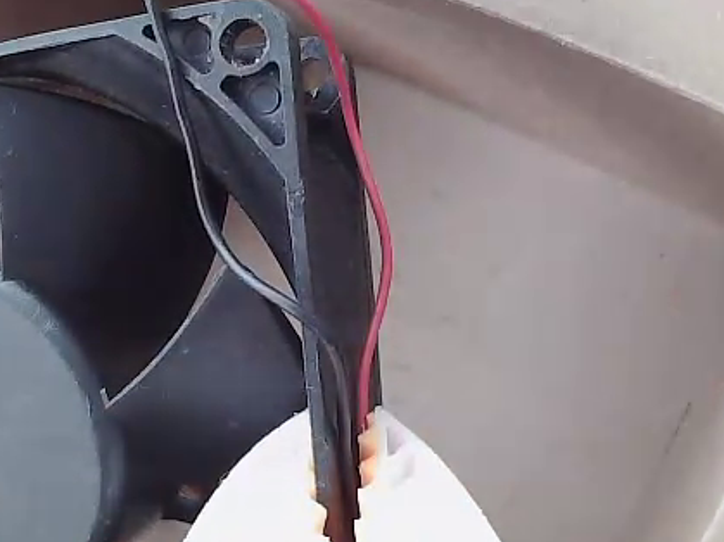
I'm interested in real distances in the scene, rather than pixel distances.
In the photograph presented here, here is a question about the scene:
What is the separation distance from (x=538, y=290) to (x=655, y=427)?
4.1 cm

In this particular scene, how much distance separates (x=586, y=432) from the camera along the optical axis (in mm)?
205

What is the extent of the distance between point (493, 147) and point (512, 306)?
0.036 m

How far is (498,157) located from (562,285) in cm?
3.2

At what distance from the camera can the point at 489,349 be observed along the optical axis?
0.213m

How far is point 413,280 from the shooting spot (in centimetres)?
21.9

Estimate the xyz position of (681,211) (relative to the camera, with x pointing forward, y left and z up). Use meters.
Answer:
(0.202, -0.072, 0.013)

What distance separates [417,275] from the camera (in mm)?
219

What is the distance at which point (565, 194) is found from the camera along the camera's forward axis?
20.9cm

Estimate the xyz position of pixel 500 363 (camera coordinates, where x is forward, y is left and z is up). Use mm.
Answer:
(212, -31, -21)

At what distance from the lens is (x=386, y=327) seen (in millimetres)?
219

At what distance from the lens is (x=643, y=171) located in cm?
19.5

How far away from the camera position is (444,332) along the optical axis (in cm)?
21.6

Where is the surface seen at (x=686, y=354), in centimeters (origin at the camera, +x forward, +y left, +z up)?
(20.0, -7.2, -1.8)

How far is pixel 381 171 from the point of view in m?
0.221

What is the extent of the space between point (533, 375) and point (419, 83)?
7.1cm

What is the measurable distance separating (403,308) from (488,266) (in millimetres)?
22
